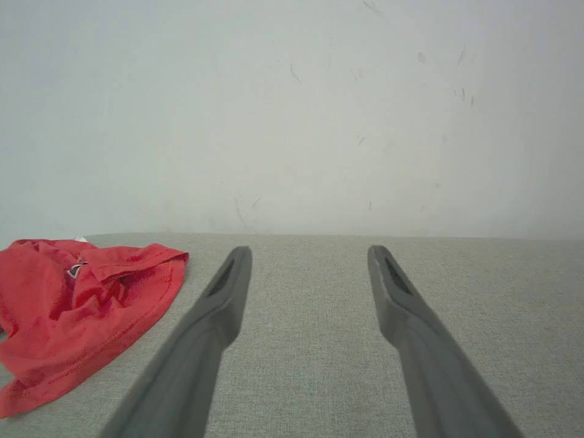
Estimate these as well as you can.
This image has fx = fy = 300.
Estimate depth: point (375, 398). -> 22.6 cm.
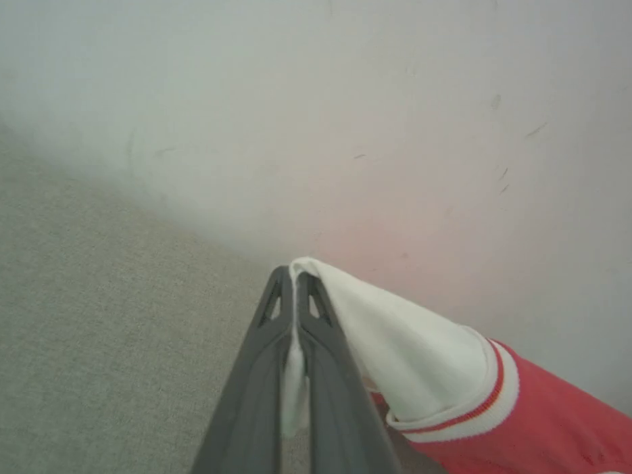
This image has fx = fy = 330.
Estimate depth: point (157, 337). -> 23.2 cm.
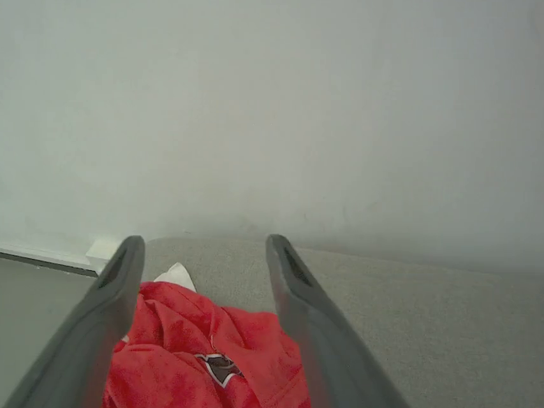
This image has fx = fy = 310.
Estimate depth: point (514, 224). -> 44.2 cm.
